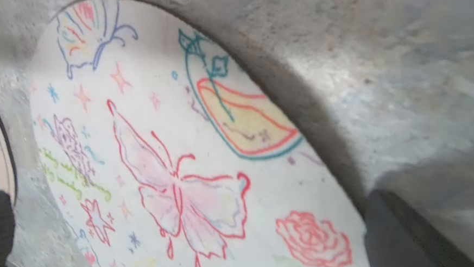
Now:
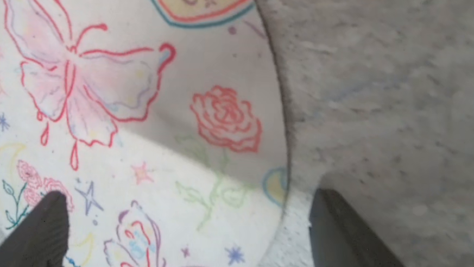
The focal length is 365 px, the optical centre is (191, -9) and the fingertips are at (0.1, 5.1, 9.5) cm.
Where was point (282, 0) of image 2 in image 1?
[352, 122]
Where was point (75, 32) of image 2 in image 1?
[173, 160]
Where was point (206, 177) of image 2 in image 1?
out of view
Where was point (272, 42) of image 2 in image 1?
[340, 164]
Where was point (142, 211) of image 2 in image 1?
out of view
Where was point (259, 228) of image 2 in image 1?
out of view
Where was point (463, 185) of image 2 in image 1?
out of view
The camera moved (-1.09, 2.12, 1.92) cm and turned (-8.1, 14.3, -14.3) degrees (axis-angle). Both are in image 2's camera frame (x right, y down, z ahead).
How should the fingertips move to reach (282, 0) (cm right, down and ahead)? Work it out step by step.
Same point in image 1: (352, 122)
Lens distortion: small, but non-square pixels can throw off triangulation
Estimated depth: about 8.3 cm
Right of the camera = (x - centre x) * depth / focal length = (282 - 191) * 8.3 / 365 = 2.1 cm
Down from the camera = (y - centre y) * depth / focal length = (0 - (-9)) * 8.3 / 365 = 0.2 cm
Offset = (right, down, depth) - fingertips = (2.1, 0.2, 8.3) - (0.1, 5.1, 9.5) = (2.0, -4.9, -1.2) cm
Between the fingers? no
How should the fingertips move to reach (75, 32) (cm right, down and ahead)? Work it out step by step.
Same point in image 1: (173, 160)
Lens distortion: small, but non-square pixels can throw off triangulation
Estimated depth: about 11.6 cm
Right of the camera = (x - centre x) * depth / focal length = (75 - 191) * 11.6 / 365 = -3.7 cm
Down from the camera = (y - centre y) * depth / focal length = (32 - (-9)) * 11.6 / 365 = 1.3 cm
Offset = (right, down, depth) - fingertips = (-3.7, 1.3, 11.6) - (0.1, 5.1, 9.5) = (-3.8, -3.8, 2.1) cm
Between the fingers? no
